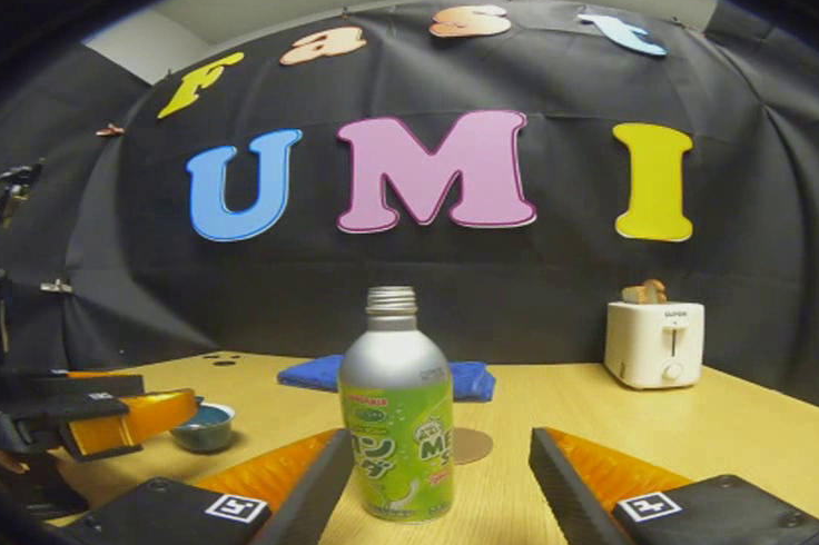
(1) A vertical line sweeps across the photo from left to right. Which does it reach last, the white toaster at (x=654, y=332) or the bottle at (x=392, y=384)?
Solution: the white toaster
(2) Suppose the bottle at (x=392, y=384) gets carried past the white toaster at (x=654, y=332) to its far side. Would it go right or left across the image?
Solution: right
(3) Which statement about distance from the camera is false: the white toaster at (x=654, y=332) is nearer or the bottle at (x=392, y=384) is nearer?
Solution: the white toaster is nearer
